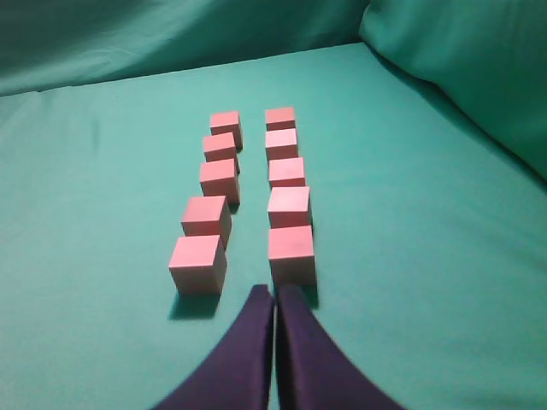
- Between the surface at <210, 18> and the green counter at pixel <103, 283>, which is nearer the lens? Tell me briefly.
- Should be the green counter at pixel <103, 283>.
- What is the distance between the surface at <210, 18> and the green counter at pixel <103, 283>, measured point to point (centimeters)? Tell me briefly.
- Best guess: 51 cm.
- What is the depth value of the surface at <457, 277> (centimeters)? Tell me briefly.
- 28 cm or so.
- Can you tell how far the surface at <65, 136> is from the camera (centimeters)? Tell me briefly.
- 52 cm, roughly.
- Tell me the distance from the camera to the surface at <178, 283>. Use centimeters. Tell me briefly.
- Roughly 28 cm from the viewpoint.
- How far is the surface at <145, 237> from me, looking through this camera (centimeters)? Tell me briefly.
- It's about 34 cm away.
